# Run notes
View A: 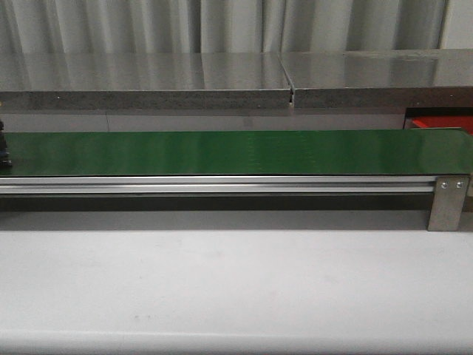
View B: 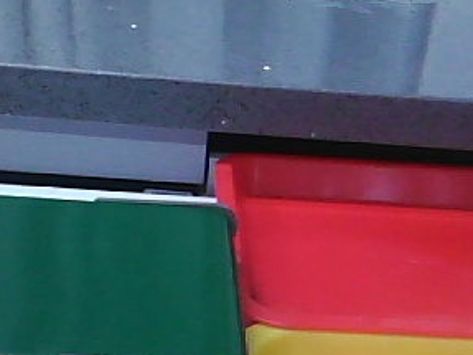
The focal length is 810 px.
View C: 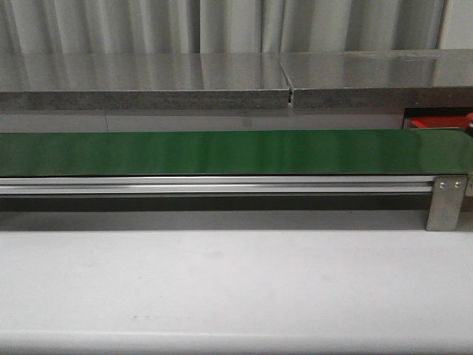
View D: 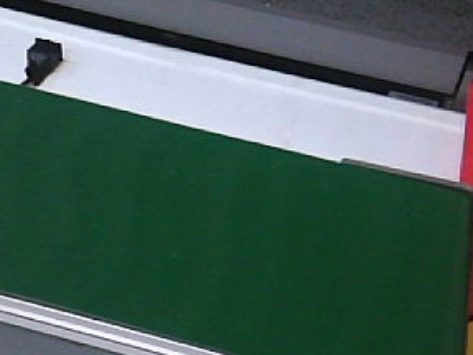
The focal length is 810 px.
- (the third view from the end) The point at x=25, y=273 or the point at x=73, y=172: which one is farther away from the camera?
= point at x=73, y=172
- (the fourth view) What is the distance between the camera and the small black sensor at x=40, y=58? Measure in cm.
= 61
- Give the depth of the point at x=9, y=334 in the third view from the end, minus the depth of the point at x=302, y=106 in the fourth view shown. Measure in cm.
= -29
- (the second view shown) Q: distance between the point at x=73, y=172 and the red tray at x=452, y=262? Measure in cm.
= 30
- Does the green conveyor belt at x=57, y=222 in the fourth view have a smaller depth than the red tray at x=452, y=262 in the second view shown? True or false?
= True
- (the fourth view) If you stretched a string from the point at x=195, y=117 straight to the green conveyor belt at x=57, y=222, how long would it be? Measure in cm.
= 21
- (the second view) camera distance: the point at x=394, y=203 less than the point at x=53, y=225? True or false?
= False
